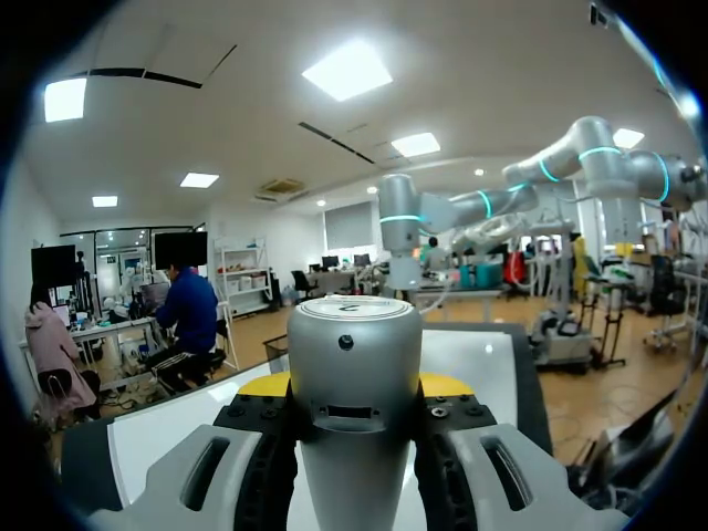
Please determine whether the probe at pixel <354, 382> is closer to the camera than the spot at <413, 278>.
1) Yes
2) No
1
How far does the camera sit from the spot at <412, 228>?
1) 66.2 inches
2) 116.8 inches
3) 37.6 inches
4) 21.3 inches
4
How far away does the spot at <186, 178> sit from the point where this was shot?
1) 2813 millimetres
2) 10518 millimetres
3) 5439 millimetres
1
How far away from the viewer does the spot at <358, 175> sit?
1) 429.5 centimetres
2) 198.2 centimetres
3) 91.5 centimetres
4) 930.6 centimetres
1
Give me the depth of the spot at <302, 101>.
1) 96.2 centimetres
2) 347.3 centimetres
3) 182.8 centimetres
3
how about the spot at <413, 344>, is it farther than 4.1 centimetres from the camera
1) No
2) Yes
2
